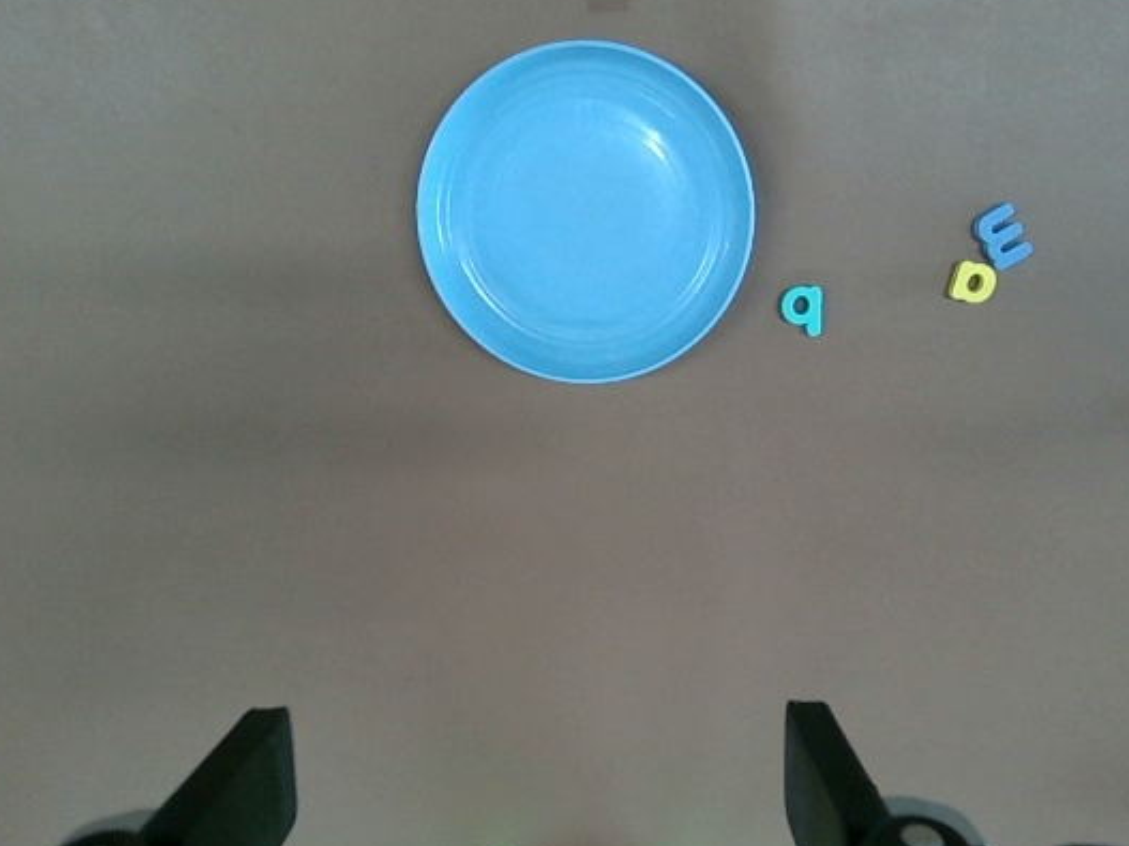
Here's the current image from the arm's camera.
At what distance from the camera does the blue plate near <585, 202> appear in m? around 0.502 meters
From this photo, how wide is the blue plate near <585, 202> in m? around 0.196 meters
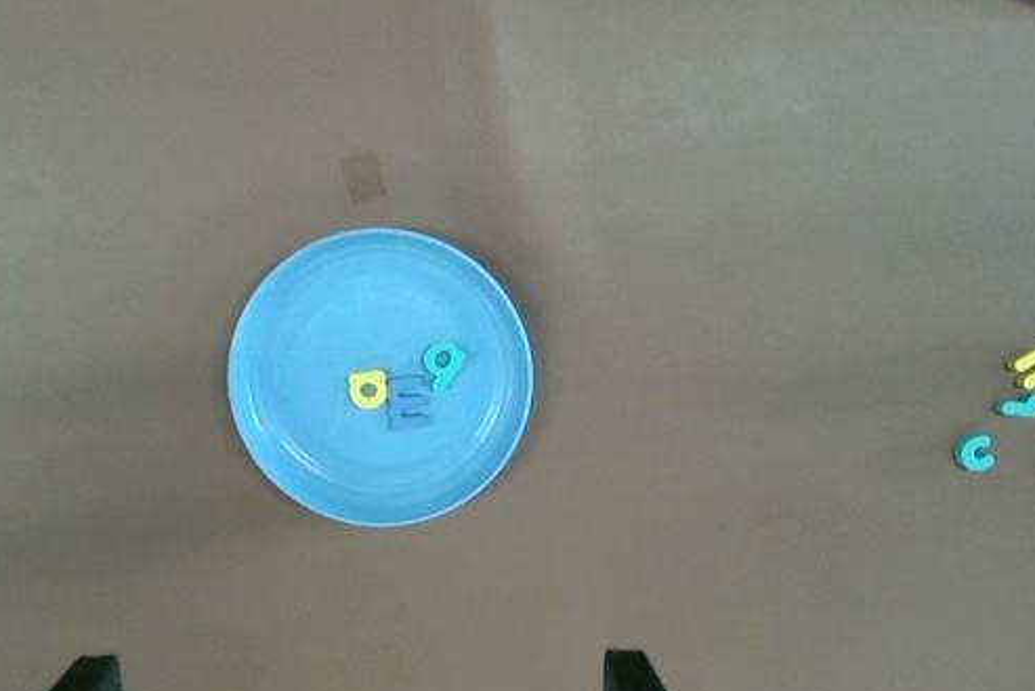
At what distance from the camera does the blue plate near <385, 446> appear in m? around 0.557 meters
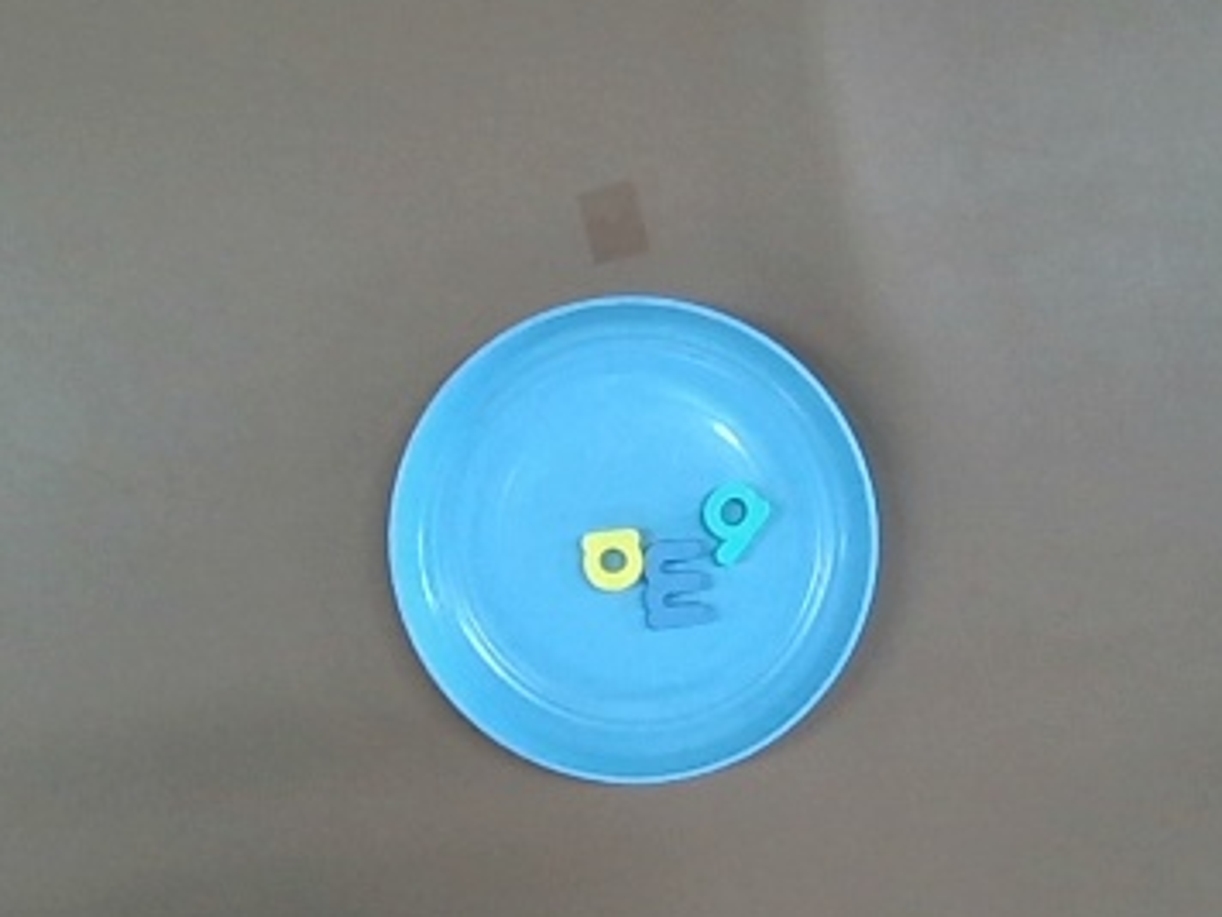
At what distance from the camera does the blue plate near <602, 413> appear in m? around 0.554 meters
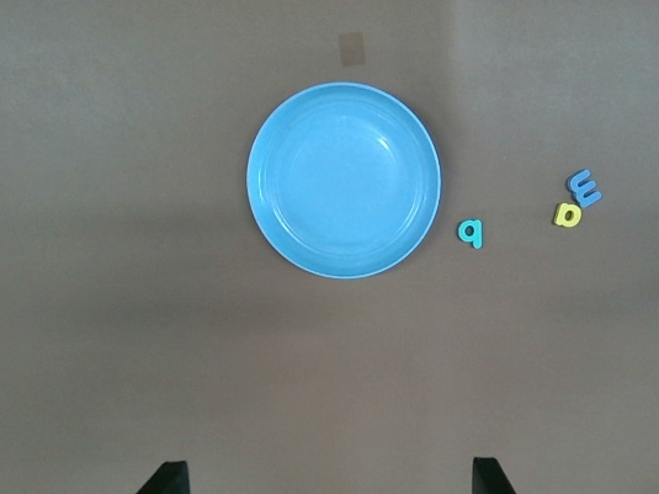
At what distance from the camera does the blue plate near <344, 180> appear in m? around 0.505 meters
